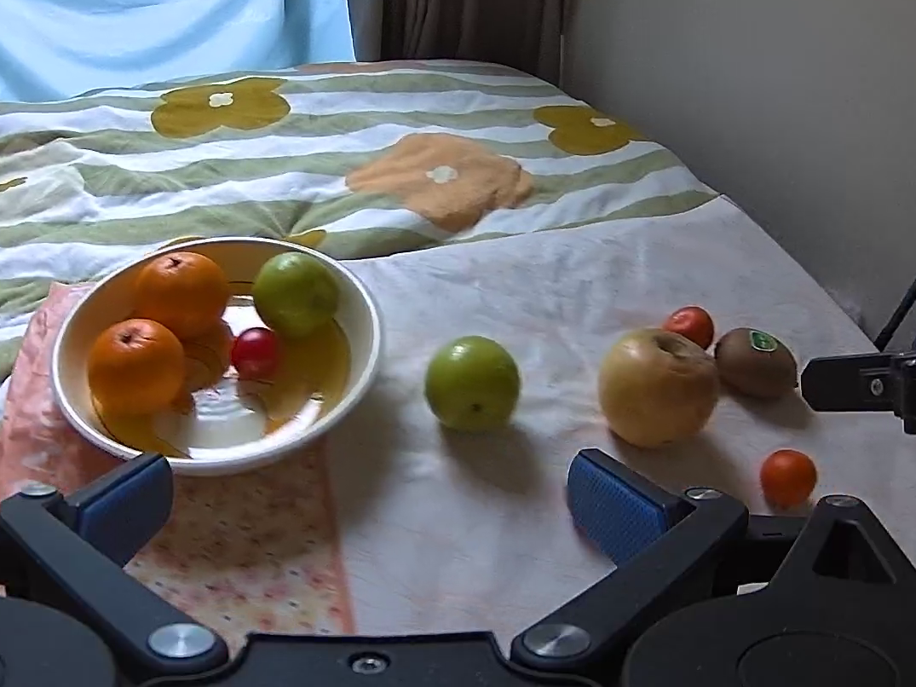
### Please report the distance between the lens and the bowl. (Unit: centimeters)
34

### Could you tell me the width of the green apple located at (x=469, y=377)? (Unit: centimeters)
5

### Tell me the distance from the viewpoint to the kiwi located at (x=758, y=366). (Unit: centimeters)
36

